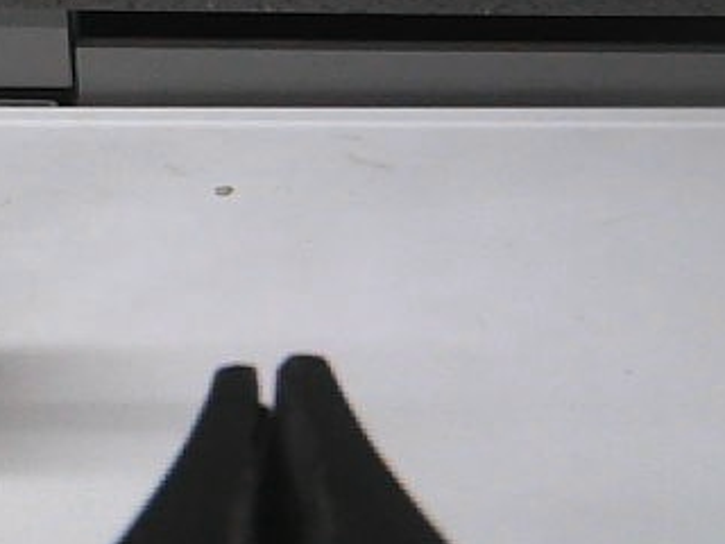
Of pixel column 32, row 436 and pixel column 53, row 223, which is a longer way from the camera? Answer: pixel column 53, row 223
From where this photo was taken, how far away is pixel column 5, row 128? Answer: 568 millimetres
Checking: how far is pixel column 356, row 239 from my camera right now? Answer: 497 millimetres
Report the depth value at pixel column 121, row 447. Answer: 379 millimetres
